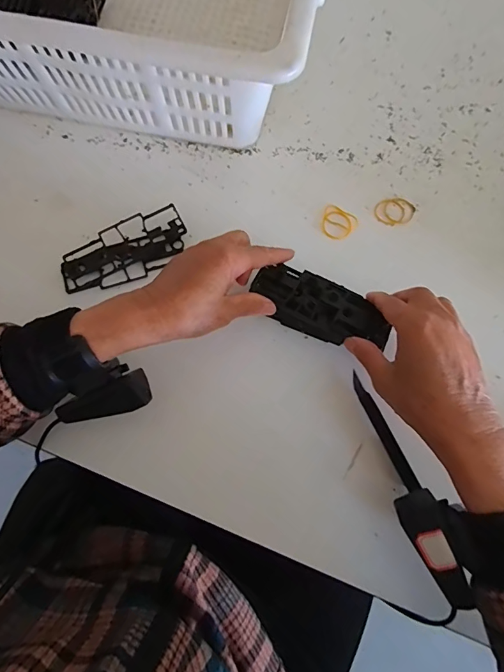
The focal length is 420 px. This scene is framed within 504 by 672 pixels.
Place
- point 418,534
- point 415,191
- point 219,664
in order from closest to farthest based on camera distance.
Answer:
point 418,534, point 219,664, point 415,191

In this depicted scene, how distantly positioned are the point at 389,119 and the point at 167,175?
258 millimetres

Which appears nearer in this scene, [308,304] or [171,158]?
[308,304]

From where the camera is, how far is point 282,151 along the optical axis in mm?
456

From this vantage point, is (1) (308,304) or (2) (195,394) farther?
(2) (195,394)

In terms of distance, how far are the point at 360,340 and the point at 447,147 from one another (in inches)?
10.55

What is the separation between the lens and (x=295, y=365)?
41.0 centimetres

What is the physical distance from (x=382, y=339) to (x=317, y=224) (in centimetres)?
14.4

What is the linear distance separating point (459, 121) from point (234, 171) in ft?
0.854

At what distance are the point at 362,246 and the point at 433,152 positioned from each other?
0.144 m

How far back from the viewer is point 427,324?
300 millimetres

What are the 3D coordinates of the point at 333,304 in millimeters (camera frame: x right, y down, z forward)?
(71, -28, 371)

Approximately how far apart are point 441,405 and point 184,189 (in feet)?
1.045

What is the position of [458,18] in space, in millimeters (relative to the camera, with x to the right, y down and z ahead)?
(256, -395, 524)

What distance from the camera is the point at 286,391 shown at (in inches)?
16.29

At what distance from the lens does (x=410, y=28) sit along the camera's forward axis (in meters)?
0.517

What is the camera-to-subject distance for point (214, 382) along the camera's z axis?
0.418 meters

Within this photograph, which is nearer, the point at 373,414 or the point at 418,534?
the point at 418,534

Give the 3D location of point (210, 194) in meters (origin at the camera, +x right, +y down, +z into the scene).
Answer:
(-0.044, -0.149, 0.437)

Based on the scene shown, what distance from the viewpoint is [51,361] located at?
284 mm

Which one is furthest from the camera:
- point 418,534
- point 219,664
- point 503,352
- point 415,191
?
point 415,191

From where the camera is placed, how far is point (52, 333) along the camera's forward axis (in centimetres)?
29.3

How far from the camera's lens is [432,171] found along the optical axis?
455 millimetres
